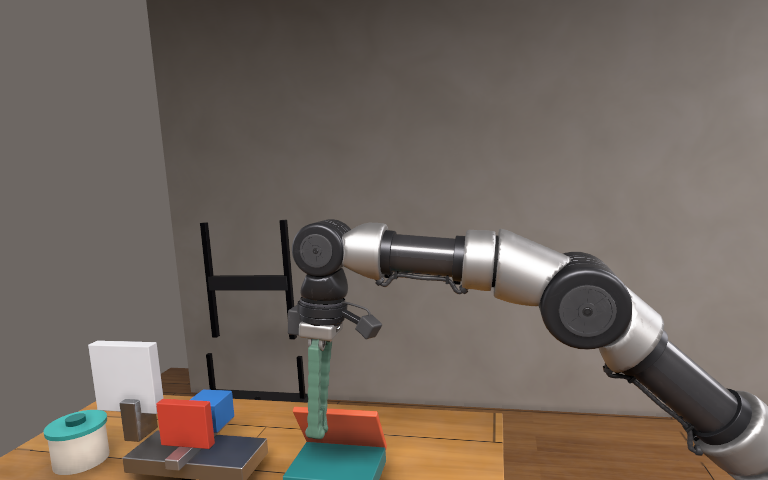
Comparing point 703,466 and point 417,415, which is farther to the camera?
point 703,466

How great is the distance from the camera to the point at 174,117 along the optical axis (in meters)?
3.22

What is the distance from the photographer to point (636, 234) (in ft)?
8.90

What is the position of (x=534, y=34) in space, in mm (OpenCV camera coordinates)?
(807, -1102, 2679)

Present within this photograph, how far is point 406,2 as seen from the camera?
279.9cm

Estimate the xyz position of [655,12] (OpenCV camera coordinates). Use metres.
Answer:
(1.380, -1.156, 2.540)

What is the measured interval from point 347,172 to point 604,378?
191.7cm

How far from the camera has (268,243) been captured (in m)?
3.20

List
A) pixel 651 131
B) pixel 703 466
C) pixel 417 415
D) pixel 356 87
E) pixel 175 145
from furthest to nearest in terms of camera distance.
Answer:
pixel 175 145 > pixel 356 87 > pixel 651 131 > pixel 703 466 > pixel 417 415

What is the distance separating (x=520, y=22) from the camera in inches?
105.71

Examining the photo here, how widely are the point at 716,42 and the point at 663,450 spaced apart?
2061 millimetres

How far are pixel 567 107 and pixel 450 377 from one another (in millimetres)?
1705

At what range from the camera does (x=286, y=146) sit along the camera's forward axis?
308.0 cm

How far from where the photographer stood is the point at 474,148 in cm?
283.5

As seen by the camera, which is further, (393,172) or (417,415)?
(393,172)

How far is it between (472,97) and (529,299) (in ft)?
7.80

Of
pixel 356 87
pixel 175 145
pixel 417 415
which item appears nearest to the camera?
pixel 417 415

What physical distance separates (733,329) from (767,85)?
4.142 feet

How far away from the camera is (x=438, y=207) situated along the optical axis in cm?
292.9

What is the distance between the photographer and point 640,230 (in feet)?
8.88

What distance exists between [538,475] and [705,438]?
77.99 inches

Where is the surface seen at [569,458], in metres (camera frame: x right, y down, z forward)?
(0.921, 1.085, 2.481)

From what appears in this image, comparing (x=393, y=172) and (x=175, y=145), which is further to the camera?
(x=175, y=145)
